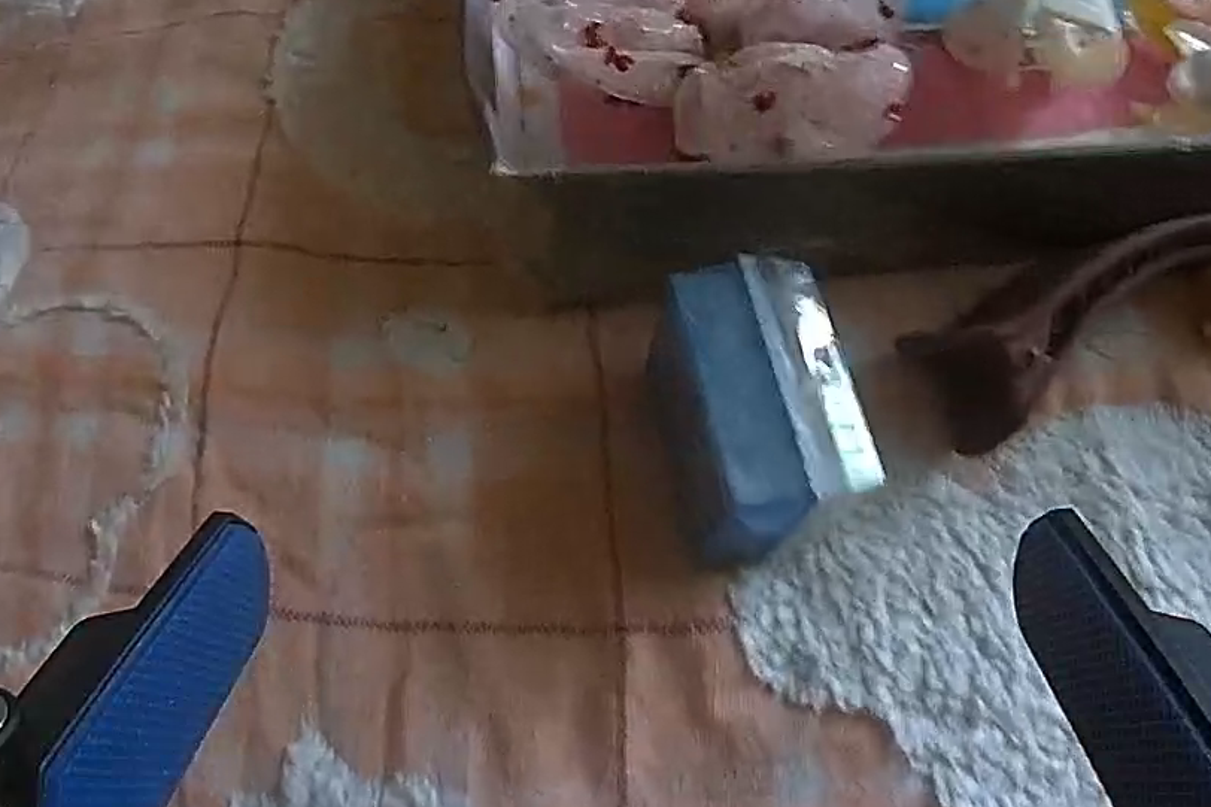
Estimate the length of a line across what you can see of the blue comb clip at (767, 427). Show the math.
Actual span ≈ 4.5 cm
Endpoints: (727, 262), (793, 533)
Span in pixels = √((793 − 727)² + (533 − 262)²) = 279 px
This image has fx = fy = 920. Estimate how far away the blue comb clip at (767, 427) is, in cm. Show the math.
Depth = focal length × actual span ÷ span in pixels = 920 × 4.5 ÷ 279 = 14.8 cm
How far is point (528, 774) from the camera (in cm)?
13.3
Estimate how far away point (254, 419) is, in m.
0.163
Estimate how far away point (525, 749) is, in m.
0.135
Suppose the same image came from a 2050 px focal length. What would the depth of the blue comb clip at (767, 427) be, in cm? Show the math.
Depth = focal length × actual span ÷ span in pixels = 2050 × 4.5 ÷ 279 = 33.1 cm
